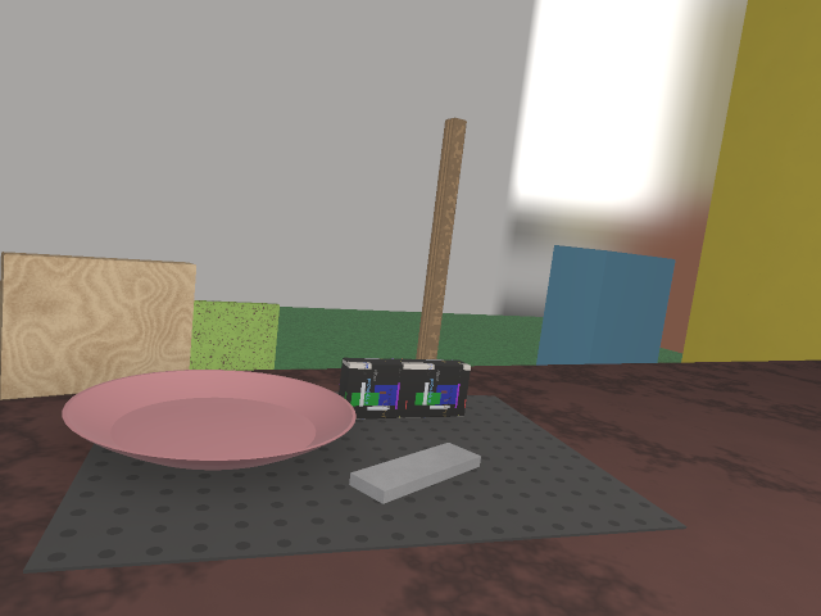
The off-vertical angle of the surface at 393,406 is 0 deg.
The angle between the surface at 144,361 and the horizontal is 90 deg.
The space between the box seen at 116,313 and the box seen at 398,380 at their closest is 14 centimetres.
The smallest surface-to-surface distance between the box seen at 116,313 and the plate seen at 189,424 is 3 centimetres.
